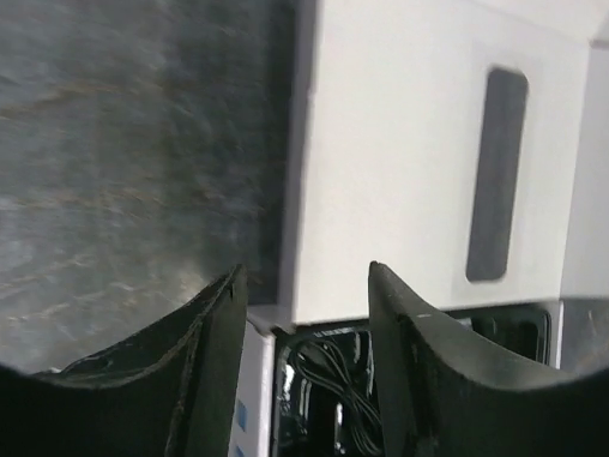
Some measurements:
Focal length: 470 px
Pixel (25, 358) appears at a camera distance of 257mm.
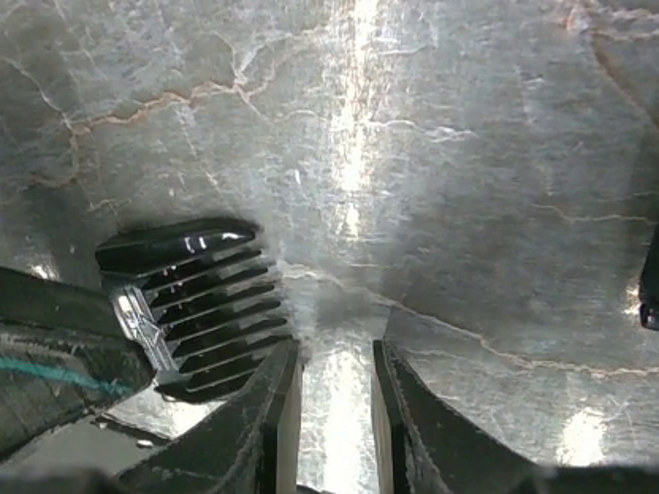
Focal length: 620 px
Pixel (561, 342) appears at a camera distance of 132mm.
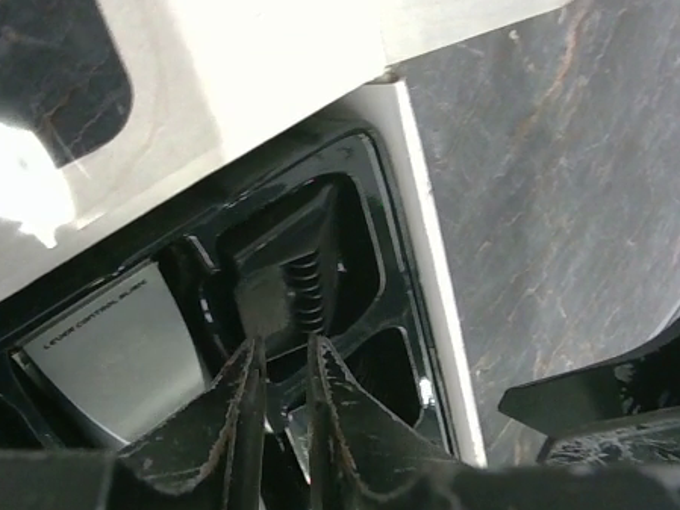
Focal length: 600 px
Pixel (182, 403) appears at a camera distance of 155mm.
